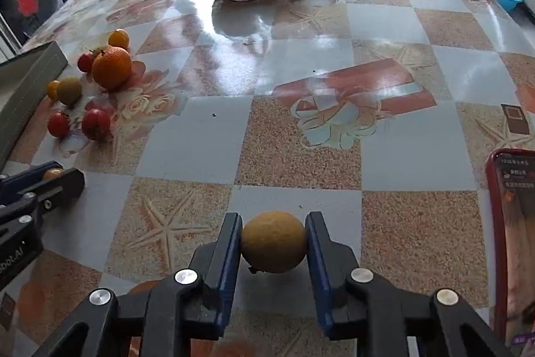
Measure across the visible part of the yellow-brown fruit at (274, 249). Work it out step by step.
Physical size ≈ 2.5 cm
Opposite edges: (274, 210), (274, 273)
Size in pixels = 273 - 210 = 63 px
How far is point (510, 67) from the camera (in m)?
0.170
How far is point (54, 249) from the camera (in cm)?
14.1
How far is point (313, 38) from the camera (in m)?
0.216
